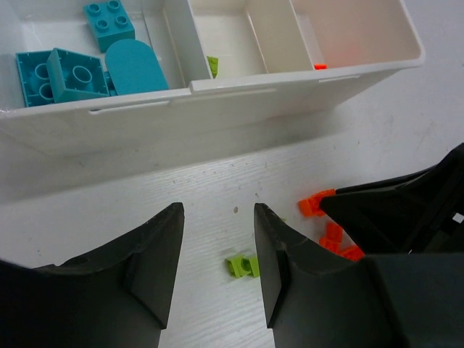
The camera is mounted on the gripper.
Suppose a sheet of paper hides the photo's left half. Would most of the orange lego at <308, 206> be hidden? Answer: no
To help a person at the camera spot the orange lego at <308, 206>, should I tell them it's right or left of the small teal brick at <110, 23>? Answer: right
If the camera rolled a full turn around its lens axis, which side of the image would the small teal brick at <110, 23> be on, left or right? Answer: left
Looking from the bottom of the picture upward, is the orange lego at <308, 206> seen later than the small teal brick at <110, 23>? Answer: no
